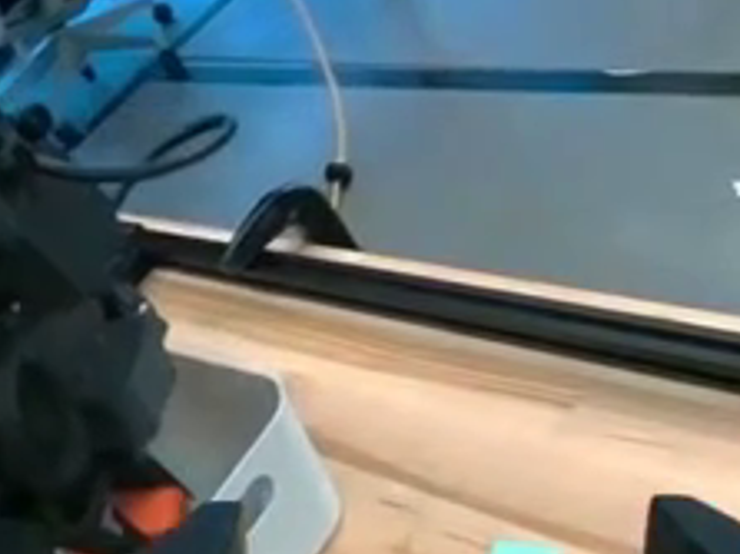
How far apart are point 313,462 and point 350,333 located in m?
0.143

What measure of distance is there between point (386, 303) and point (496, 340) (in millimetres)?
83

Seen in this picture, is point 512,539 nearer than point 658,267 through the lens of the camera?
Yes

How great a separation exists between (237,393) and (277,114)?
2.560 m

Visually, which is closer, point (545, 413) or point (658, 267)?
point (545, 413)

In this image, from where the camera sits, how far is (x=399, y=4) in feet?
10.594

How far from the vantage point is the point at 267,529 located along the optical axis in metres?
0.484

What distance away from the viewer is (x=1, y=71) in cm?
363.3

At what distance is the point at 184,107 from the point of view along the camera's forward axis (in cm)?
338.0

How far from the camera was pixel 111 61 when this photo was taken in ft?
12.235

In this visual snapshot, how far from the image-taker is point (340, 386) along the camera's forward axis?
0.606m

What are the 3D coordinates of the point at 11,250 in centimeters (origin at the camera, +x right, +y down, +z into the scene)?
(-11.8, -0.8, 35.3)

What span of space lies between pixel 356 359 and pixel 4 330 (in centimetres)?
27.3

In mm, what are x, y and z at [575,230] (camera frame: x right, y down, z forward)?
(395, -86, 2081)

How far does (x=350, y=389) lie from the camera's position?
60.0 cm

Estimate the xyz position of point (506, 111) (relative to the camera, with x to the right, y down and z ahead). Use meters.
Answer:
(0.315, -0.381, 2.534)

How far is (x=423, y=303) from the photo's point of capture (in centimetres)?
61.4

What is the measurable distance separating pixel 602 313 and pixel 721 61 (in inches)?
75.60

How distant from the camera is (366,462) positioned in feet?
1.810

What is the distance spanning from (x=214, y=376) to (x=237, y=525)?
459 mm
